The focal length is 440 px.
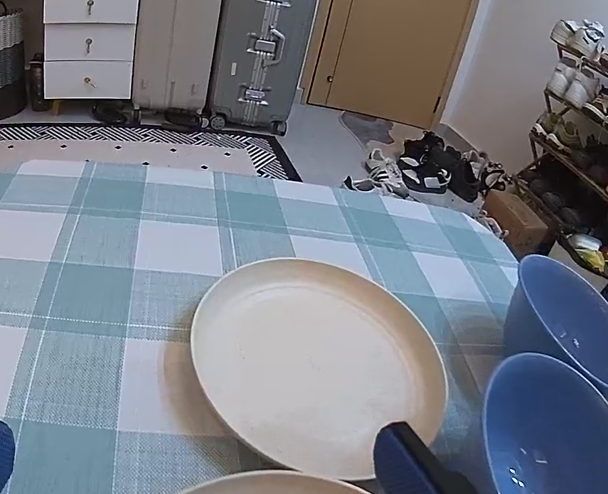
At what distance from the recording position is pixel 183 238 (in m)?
0.470

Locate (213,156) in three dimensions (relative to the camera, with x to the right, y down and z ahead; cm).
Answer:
(-39.8, -41.6, 191.6)

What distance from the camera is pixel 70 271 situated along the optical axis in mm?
378

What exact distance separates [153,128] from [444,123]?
2.405 m

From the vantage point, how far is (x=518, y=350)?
1.392 ft

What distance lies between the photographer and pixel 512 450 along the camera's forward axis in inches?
13.46

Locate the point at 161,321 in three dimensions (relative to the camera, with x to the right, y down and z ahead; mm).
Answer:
(-126, 66, 366)

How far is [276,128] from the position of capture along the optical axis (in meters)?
2.299

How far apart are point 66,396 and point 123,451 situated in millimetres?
65

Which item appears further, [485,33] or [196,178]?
[485,33]

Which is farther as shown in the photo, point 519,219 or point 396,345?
point 519,219

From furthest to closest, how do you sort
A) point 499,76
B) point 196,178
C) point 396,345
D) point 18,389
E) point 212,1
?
point 499,76
point 212,1
point 196,178
point 396,345
point 18,389

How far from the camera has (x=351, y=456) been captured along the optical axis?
0.309 metres

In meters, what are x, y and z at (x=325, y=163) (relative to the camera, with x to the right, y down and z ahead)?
(0.120, -0.426, 2.207)

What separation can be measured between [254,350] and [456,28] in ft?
11.027

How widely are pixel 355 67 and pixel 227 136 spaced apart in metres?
1.294

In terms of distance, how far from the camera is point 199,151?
192.1 centimetres

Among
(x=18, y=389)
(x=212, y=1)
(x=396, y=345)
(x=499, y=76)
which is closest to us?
(x=18, y=389)

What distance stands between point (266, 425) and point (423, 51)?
3.265m

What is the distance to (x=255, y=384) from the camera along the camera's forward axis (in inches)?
13.54

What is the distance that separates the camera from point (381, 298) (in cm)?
44.5

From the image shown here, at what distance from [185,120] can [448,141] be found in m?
2.109

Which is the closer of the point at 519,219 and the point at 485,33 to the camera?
the point at 519,219
